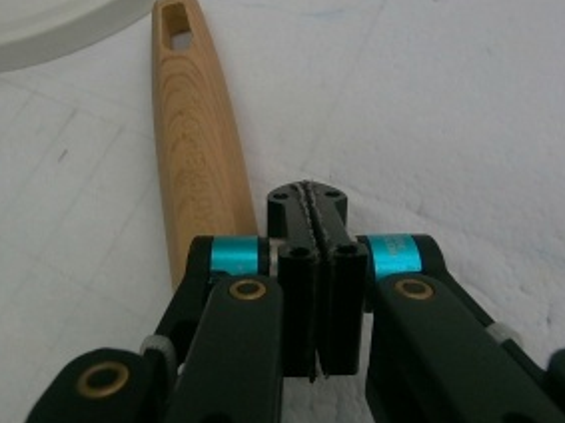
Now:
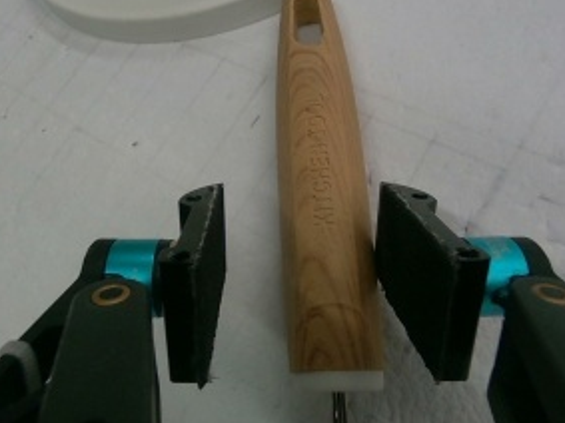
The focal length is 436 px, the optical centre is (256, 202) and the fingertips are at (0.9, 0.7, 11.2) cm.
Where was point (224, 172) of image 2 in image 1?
[30, 210]
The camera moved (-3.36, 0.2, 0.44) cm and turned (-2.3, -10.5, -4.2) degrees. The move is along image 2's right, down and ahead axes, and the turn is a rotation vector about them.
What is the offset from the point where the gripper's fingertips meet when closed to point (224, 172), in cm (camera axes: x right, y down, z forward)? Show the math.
In image 1: (30, 210)
Lens distortion: small
With the camera's turn undone = (30, 210) rotated by (2.3, 10.5, 4.2) degrees = (124, 180)
Disparity in x = 124 - 224 = -100 px
Pixels from centre = 124 - 256 = -132 px
Depth = (focal length * move right - pixels from centre * move ahead) / disparity = (436 * (-3.36) - (-132) * 0.44) / (-100) = (-1464.96 - (-58.08)) / (-100) = -1406.88 / (-100) = 14.1 cm
Right of the camera = (x - centre x) * depth / focal length = (224 - 256) * 14.1 / 436 = -1.0 cm
Down from the camera = (y - centre y) * depth / focal length = (172 - 202) * 14.1 / 436 = -1.0 cm
Offset = (right, down, depth) - fingertips = (-1.0, -1.0, 14.1) - (0.9, 0.7, 11.2) = (-1.9, -1.7, 2.9) cm
Would closing now pinch that exact spot? no
